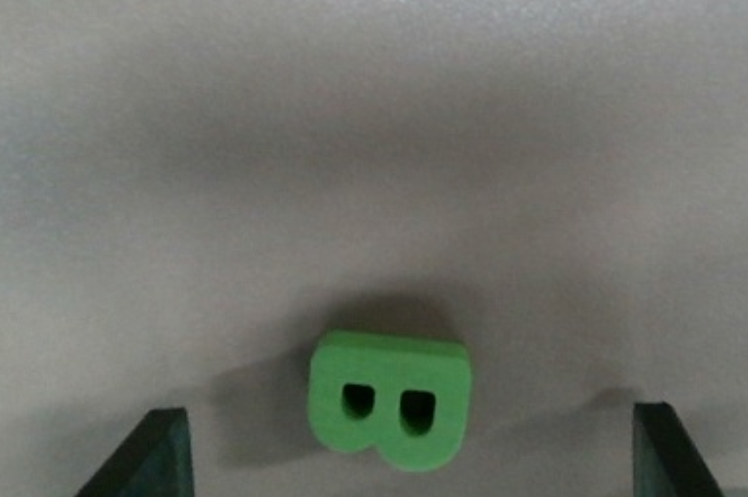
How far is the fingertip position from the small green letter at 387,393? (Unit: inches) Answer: about 0.9 in
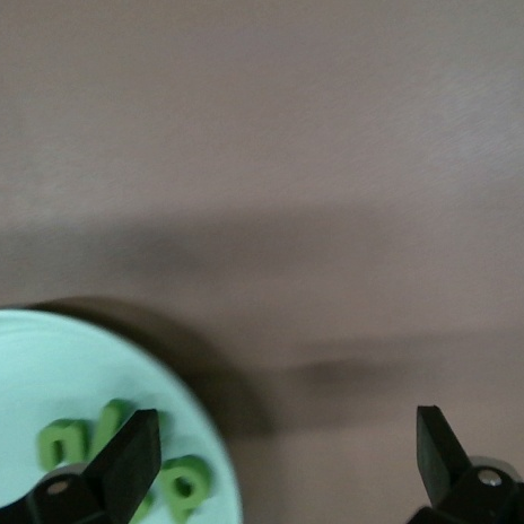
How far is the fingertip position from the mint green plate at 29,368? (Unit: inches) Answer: about 5.7 in
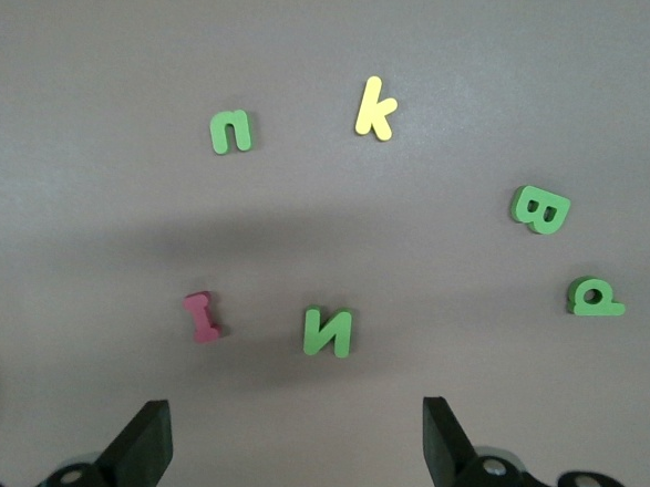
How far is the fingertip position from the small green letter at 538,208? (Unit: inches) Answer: about 7.5 in
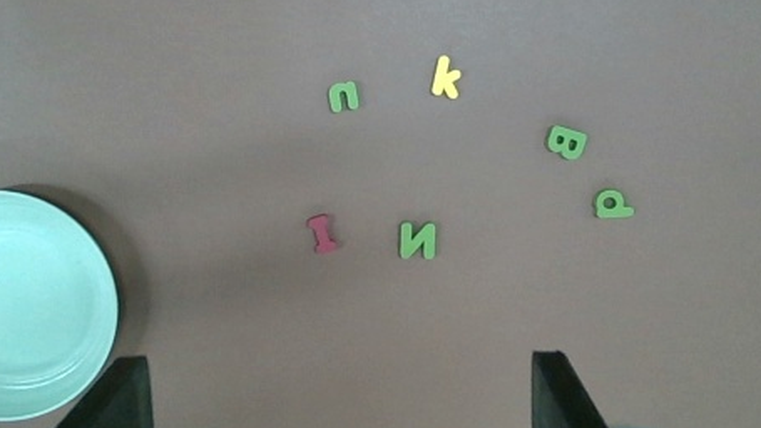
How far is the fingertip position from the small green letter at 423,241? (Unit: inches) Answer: about 15.9 in
